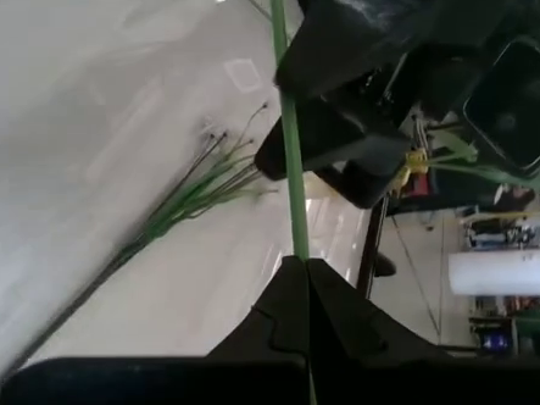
Compute the depth of the spot at pixel (443, 98) in camera coordinates. Measure in mm.

~176 mm.

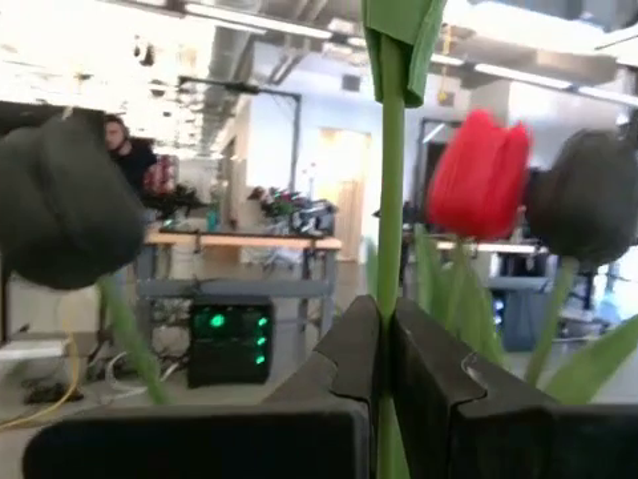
Compute the depth of the spot at pixel (314, 391) in camera coordinates. Measure in mm.

~62 mm.

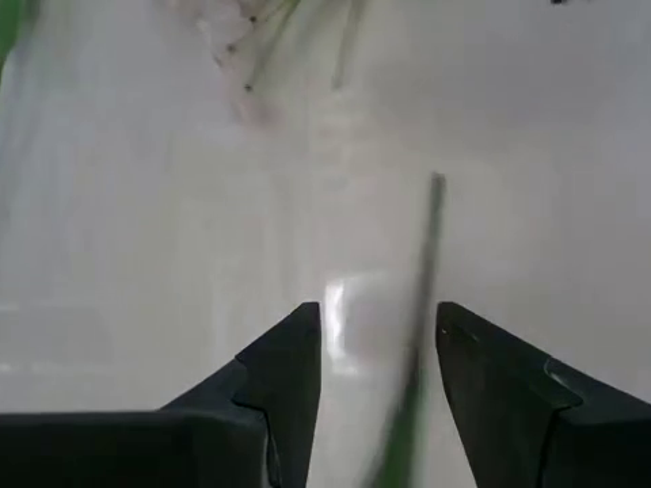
Compute the depth of the sprig at (430, 256) in camera coordinates. Measure in mm.

~230 mm.

